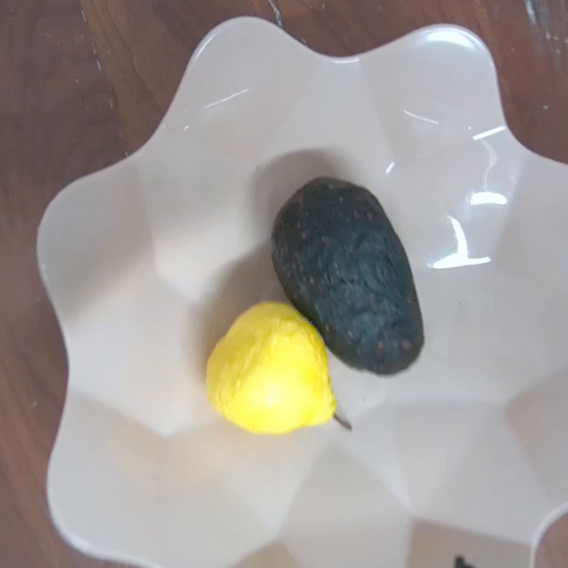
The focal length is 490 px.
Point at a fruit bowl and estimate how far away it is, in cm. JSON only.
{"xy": [529, 324], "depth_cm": 24.4}
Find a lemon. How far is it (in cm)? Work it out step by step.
Position in the image: (269, 370)
Endpoints: (206, 380), (328, 358)
Size in the image = √((328 − 206)² + (380 − 358)²) = 124 px
Physical size ≈ 5.3 cm
Depth = focal length × physical size / size in the image = 490 × 5.3 / 124 = 20.9 cm
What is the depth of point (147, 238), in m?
0.210
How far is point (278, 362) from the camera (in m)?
0.198
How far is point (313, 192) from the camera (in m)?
0.207
